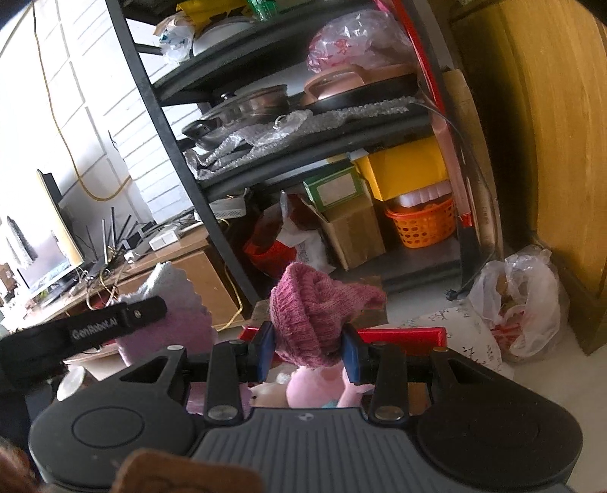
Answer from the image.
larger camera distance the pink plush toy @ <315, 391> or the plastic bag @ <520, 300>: plastic bag
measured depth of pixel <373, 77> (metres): 0.422
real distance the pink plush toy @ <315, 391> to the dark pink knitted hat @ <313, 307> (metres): 0.167
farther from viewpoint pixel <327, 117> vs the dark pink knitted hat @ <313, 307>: pixel <327, 117>
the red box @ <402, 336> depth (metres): 0.298
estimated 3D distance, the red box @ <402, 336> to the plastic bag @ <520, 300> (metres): 0.381
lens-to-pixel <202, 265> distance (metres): 0.690
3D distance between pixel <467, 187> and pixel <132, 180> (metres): 1.165
